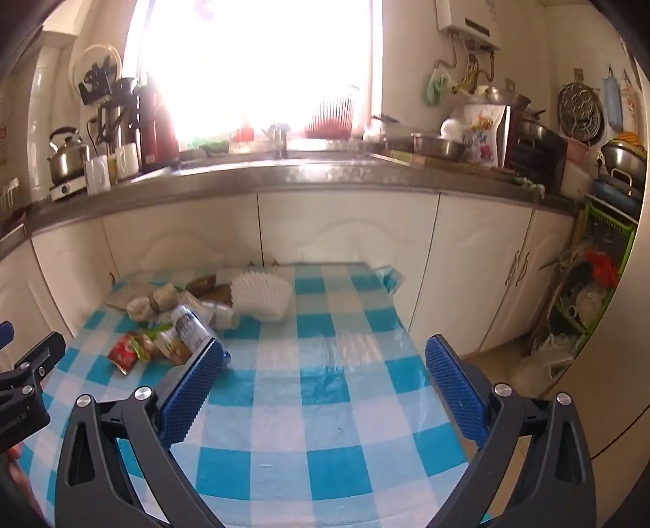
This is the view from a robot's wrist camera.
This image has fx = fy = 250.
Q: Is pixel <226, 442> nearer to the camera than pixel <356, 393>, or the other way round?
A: Pixel <226, 442>.
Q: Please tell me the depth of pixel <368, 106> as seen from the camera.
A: 37.0 in.
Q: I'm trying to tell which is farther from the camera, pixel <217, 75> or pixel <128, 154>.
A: Pixel <217, 75>.
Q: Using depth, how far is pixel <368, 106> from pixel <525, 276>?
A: 37.9 in.
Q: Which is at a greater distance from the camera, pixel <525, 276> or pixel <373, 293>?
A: Pixel <525, 276>.
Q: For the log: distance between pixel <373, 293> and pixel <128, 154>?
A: 31.1 in.
